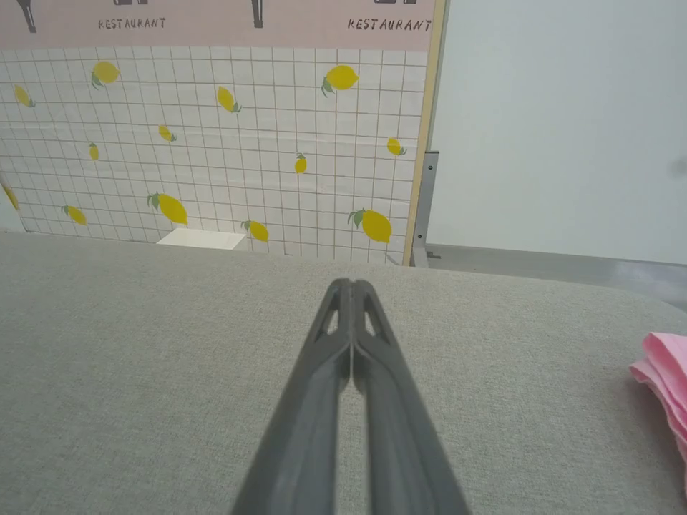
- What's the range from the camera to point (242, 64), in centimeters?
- 79.7 centimeters
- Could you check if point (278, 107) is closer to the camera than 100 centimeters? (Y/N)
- Y
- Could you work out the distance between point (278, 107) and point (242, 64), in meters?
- 0.120 meters
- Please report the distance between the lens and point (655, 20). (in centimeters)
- 77.6 centimeters
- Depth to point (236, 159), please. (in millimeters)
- 910 millimeters
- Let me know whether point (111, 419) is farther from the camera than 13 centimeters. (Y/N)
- Y
